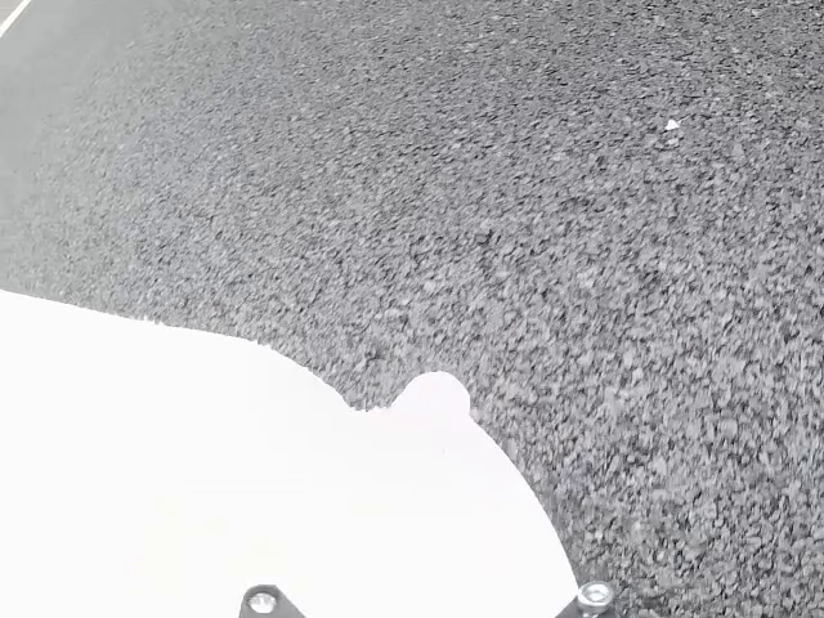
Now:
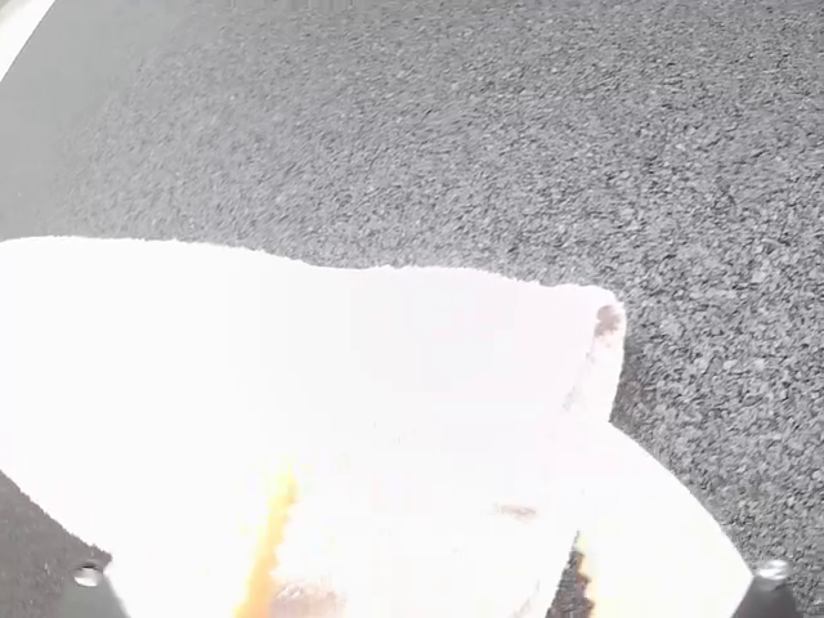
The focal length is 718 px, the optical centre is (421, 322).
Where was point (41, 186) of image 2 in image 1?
out of view
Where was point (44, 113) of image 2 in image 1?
out of view
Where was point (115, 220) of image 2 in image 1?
out of view
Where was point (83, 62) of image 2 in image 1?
out of view
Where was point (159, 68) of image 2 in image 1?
out of view
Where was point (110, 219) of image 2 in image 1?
out of view
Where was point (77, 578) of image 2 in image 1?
on the gripper
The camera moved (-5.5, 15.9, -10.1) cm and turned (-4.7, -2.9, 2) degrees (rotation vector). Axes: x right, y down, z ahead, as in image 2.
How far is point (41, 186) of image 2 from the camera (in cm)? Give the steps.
In image 1: out of view, so can't triangulate
Estimated depth ≈ 38.3 cm
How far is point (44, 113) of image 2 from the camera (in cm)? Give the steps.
In image 1: out of view, so can't triangulate
Estimated depth ≈ 45.1 cm
